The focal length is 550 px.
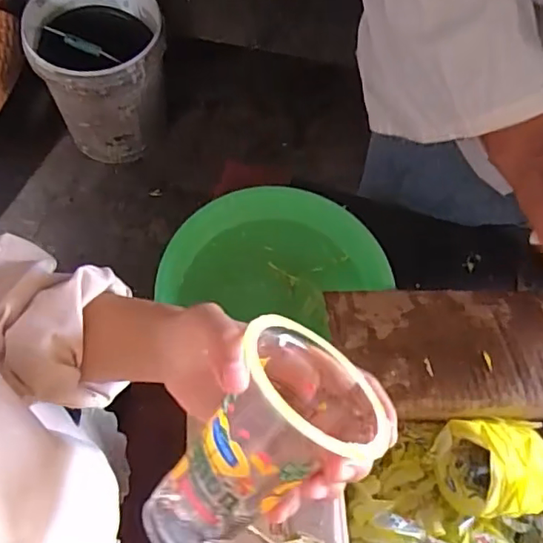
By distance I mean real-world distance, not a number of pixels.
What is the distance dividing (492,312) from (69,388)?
389 millimetres

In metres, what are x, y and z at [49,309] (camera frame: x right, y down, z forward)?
(-0.130, 0.022, 0.316)

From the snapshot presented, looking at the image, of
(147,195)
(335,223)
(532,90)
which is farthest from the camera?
(147,195)

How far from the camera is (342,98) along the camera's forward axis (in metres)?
1.379

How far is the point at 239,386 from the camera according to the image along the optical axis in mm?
228

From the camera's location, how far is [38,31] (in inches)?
45.95

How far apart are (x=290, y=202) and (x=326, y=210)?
1.55 inches

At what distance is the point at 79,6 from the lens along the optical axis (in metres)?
1.267

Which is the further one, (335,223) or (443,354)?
(335,223)

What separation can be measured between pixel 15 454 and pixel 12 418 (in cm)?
1.8

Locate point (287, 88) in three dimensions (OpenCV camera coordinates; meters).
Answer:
(0.040, -0.463, 1.390)

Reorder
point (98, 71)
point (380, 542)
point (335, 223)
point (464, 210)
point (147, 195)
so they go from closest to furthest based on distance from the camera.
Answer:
point (380, 542) → point (335, 223) → point (464, 210) → point (98, 71) → point (147, 195)

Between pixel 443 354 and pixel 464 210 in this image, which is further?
pixel 464 210

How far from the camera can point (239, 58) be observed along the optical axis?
1.357 meters

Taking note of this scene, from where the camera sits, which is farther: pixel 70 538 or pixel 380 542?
pixel 380 542

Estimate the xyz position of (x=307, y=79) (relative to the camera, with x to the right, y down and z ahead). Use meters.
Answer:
(0.089, -0.476, 1.368)

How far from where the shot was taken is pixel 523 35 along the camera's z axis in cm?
41.0

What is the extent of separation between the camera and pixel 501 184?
562 millimetres

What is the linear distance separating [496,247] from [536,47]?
11.54 inches

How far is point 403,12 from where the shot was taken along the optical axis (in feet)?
1.383

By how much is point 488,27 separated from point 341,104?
1.008 metres

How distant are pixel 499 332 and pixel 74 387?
14.89 inches

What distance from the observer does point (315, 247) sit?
2.013ft
